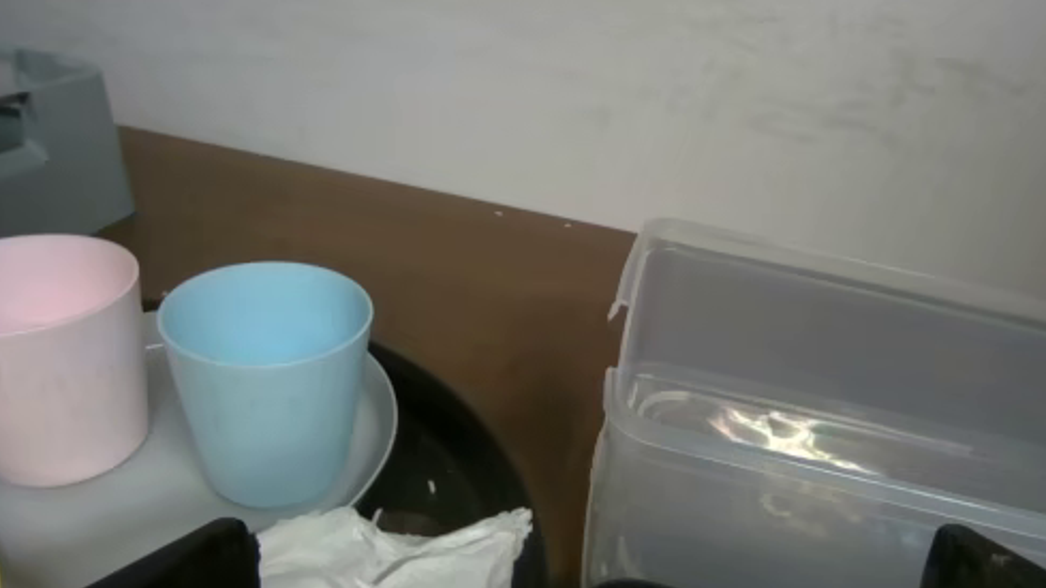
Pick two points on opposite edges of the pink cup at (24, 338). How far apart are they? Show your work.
Actual size ≈ 10.0 cm
Endpoints: (18, 238), (34, 484)
Size in pixels = sqrt((34 - 18)^2 + (484 - 238)^2) = 247 px
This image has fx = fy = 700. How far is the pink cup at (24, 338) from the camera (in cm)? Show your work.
Depth = focal length * actual size / size in pixels = 700 * 10.0 / 247 = 28.3 cm
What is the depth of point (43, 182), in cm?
43.1
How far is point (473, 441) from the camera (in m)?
0.338
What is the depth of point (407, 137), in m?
0.619
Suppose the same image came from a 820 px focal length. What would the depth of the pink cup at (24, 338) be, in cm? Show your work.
Depth = focal length * actual size / size in pixels = 820 * 10.0 / 247 = 33.2 cm
